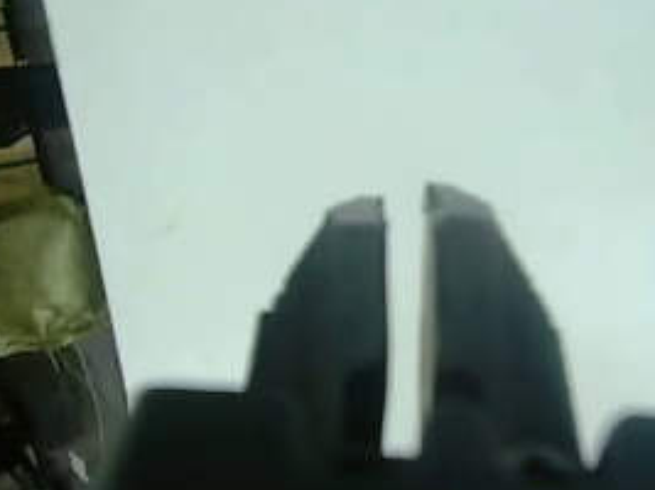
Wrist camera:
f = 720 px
### What distance separates the spot at pixel (94, 50) from the camera in cm?
About 45.3 cm

### Need depth of the spot at pixel (560, 221) from the camera. Measure in cm.
About 23.5 cm

### which is nearer, the spot at pixel (420, 57) or the spot at pixel (116, 153)
The spot at pixel (420, 57)

### Check whether the spot at pixel (111, 400) lies at a greater depth than the spot at pixel (190, 260). Yes or no?
Yes

